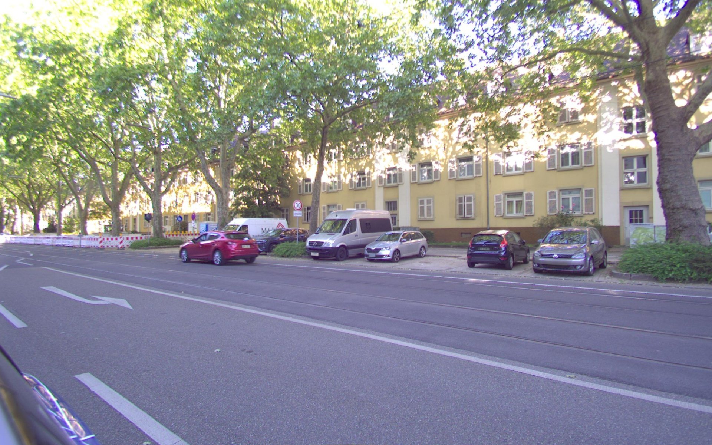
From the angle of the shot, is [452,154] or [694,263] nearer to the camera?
[694,263]

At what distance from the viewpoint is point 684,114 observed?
11.6m

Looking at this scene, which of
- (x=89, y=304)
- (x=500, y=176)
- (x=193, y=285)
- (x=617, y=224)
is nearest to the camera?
(x=89, y=304)

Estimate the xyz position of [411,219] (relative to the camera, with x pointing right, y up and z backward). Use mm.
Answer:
(5081, 146, -31081)

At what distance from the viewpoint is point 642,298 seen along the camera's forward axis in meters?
7.41

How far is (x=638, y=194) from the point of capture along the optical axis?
848 inches

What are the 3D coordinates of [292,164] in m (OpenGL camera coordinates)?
(-6.34, 5.96, -40.23)

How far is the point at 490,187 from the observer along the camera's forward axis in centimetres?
2696

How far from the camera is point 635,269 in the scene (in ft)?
36.9

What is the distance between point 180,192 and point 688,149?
55.9m

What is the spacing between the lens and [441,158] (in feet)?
96.6

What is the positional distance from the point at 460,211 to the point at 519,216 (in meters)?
4.21

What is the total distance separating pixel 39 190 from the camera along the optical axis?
207ft

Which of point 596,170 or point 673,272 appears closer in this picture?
point 673,272

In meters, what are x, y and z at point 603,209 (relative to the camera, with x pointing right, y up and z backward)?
(15.45, 0.69, -22.56)

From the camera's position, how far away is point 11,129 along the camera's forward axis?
110 ft

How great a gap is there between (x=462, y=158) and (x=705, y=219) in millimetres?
18002

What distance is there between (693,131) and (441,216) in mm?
18161

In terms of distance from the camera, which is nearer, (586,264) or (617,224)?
(586,264)

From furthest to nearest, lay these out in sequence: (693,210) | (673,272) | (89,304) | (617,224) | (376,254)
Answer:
(617,224) > (376,254) > (693,210) > (673,272) > (89,304)

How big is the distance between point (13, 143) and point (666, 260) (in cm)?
4934

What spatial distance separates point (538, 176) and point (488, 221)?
444 centimetres

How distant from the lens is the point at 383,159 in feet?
107
